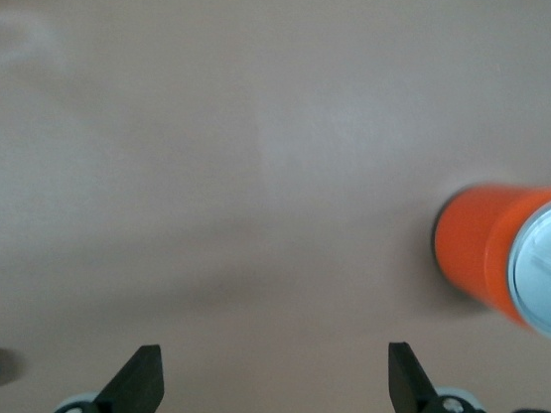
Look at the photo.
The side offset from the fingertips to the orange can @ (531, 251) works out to 0.270 meters right.
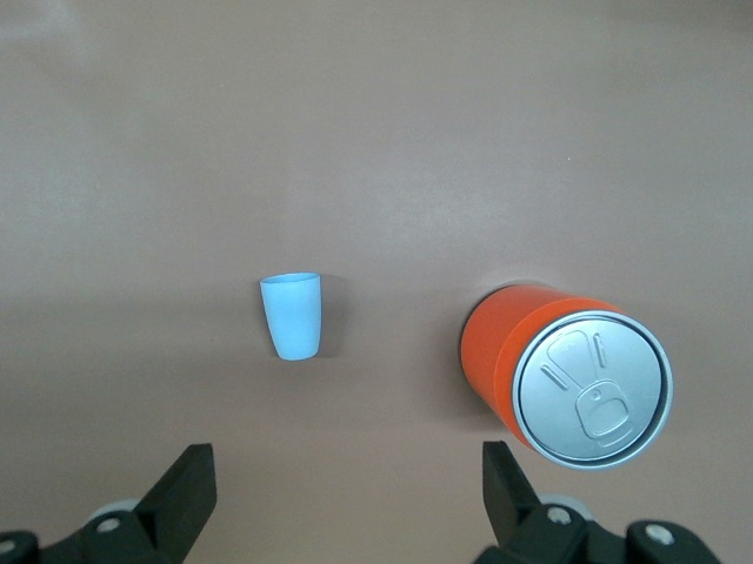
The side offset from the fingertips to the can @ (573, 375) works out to 0.206 meters right.
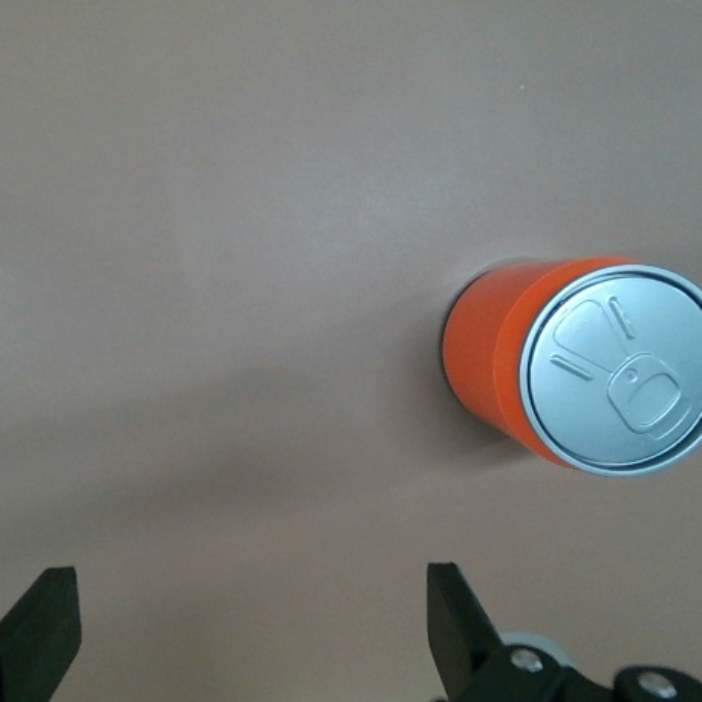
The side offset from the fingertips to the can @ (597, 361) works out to 0.246 meters right.
